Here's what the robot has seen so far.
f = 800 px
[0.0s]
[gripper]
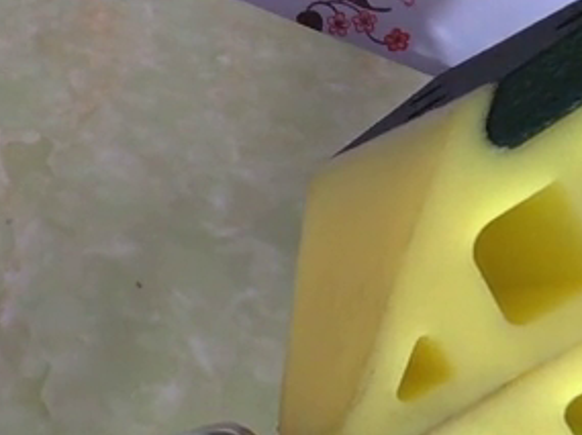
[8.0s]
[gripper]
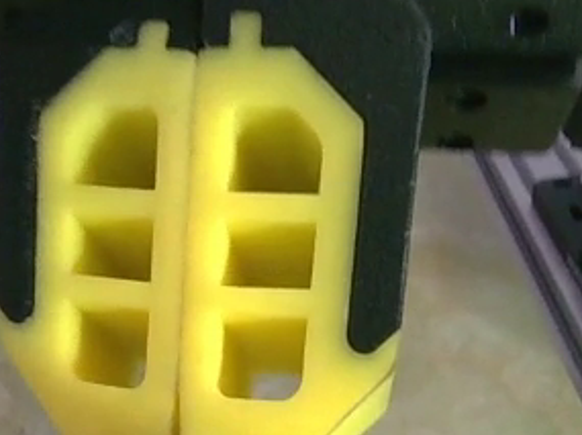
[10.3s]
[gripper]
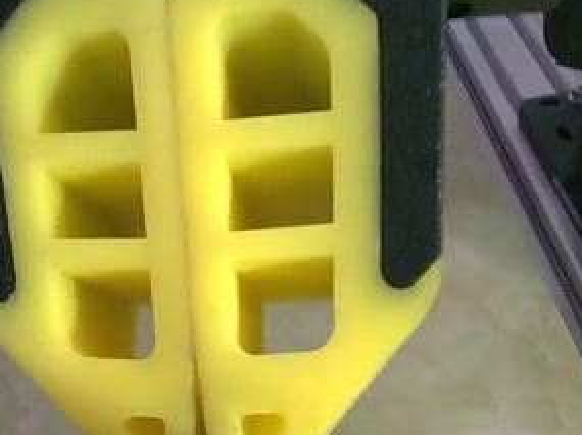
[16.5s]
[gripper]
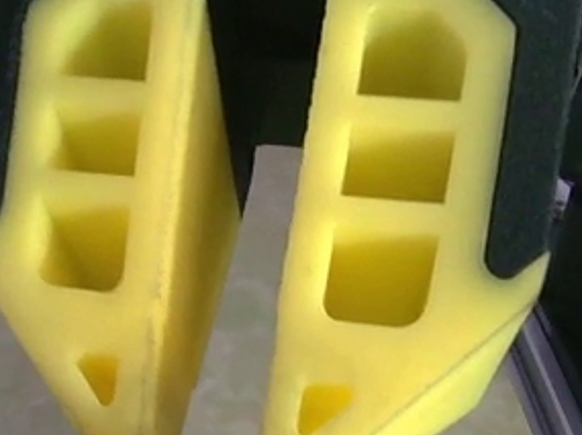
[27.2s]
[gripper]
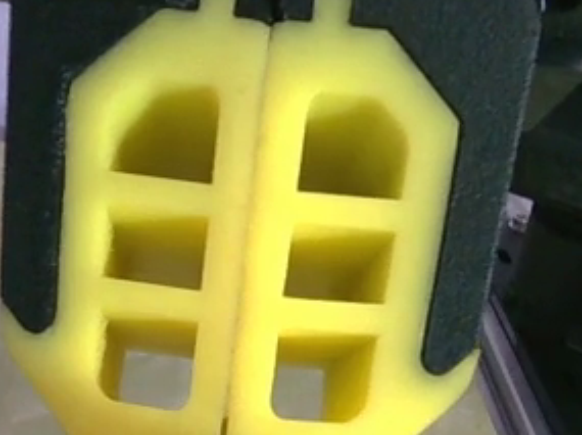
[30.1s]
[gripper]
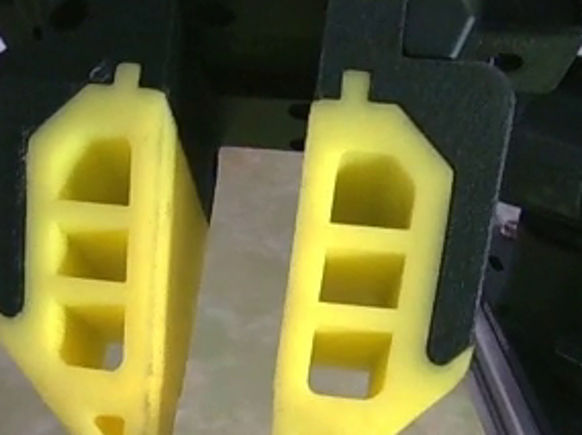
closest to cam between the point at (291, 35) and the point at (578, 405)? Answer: Closer: the point at (291, 35)
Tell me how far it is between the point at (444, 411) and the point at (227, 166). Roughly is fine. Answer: Estimated: 309 millimeters.
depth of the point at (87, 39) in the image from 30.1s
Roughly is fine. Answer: Roughly 117 millimeters.
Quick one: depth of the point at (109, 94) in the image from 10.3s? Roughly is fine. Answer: 91 millimeters or so.
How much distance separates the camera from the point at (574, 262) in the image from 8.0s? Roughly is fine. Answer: Depth: 446 millimeters.
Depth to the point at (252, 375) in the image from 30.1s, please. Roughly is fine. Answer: About 419 millimeters.
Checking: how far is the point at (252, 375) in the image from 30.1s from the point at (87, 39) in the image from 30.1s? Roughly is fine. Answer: I get 322 millimeters.
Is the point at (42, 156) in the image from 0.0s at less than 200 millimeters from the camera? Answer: No.
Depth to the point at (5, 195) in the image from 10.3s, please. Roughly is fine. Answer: Approximately 83 millimeters.
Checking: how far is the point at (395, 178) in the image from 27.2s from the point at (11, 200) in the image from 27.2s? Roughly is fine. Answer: Roughly 40 millimeters.
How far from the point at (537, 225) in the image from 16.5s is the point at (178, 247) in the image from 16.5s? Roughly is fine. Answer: approx 39 millimeters
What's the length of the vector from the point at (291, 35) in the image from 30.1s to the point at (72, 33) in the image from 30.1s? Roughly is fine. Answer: 35 millimeters
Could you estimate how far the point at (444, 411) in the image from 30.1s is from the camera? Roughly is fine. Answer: It's about 394 millimeters away.
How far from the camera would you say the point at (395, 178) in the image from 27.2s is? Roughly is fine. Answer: Roughly 86 millimeters.
